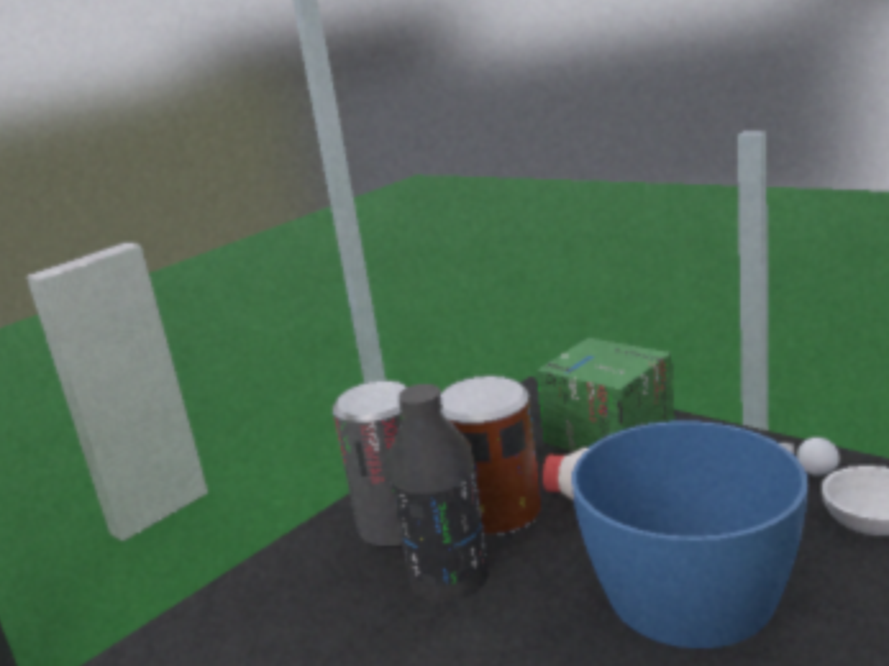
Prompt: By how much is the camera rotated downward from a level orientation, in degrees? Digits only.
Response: 21

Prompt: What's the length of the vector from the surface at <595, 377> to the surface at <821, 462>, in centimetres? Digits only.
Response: 18.7

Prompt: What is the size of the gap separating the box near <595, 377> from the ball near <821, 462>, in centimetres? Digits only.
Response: 11.9

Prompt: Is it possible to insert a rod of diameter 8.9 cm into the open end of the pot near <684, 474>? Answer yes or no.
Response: Yes

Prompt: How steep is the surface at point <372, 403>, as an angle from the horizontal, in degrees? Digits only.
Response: 2

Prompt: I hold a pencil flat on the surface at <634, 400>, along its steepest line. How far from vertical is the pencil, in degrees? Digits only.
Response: 0

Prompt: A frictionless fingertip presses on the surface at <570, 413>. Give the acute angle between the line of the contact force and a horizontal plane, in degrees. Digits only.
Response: 0

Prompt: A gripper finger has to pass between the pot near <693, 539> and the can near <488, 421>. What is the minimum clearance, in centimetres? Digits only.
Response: 6.8

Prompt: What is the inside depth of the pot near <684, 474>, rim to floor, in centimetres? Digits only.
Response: 9.2

